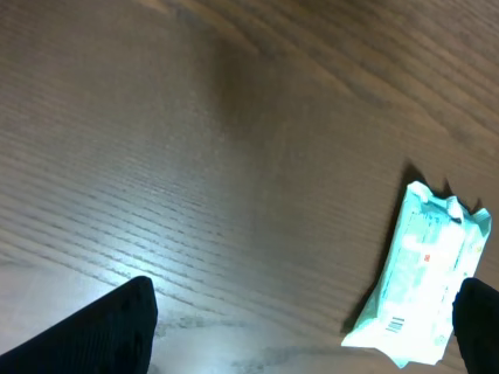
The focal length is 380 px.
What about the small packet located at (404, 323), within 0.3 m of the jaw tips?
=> yep
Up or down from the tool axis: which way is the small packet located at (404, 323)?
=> down
